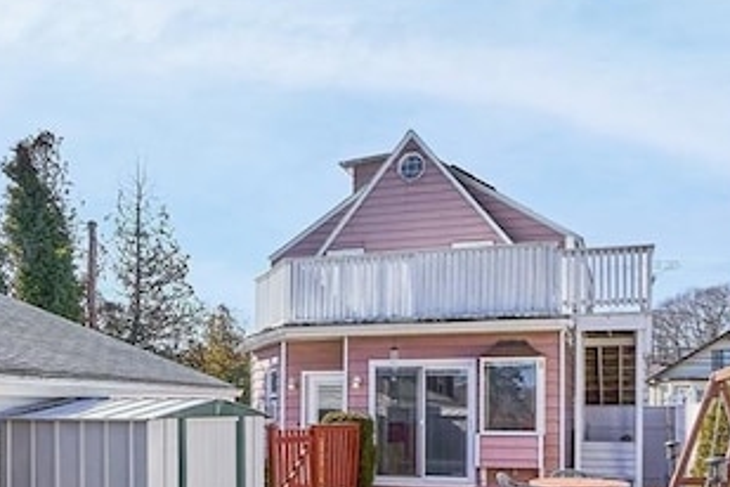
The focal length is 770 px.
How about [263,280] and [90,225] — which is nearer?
[263,280]

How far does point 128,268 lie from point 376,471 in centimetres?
1530

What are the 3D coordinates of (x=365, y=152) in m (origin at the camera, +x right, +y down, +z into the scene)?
(0.04, -2.28, 20.26)

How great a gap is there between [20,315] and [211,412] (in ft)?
16.1

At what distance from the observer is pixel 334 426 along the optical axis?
1274 cm

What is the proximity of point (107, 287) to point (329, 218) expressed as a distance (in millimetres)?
11365

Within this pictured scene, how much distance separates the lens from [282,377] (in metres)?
15.0

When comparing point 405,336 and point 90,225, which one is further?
point 90,225

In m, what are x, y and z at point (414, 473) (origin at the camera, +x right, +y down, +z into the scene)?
(0.90, 4.18, 13.53)

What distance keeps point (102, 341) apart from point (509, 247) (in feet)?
22.5

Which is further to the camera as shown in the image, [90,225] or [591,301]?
[90,225]

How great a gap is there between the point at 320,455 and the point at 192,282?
1591cm

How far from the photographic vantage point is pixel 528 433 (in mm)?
12780

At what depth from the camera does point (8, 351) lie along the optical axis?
8235 millimetres

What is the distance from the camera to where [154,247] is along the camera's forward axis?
2653 cm

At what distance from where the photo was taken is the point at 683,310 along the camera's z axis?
43571 mm

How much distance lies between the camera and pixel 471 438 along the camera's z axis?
13124mm

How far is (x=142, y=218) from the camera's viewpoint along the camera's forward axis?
26542 mm

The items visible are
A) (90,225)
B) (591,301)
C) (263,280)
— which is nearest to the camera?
(591,301)

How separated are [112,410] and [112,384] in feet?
6.06

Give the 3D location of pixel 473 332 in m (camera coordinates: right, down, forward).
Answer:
(1.91, 1.57, 13.26)

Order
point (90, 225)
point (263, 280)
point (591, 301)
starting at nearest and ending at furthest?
point (591, 301), point (263, 280), point (90, 225)

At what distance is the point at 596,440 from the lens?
14.2 m
